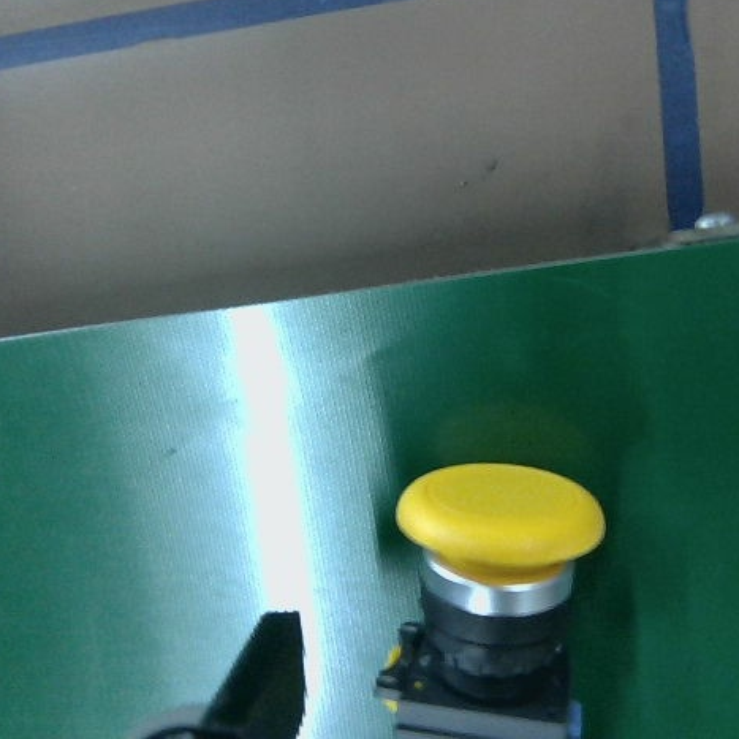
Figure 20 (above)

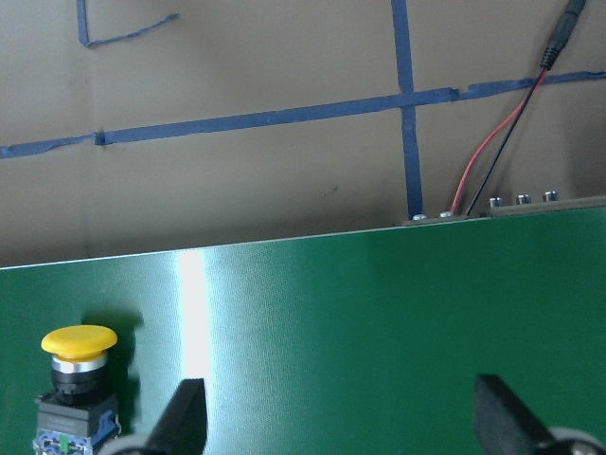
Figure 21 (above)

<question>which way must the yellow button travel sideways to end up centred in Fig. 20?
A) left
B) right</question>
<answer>A</answer>
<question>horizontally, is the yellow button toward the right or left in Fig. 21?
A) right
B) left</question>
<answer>B</answer>
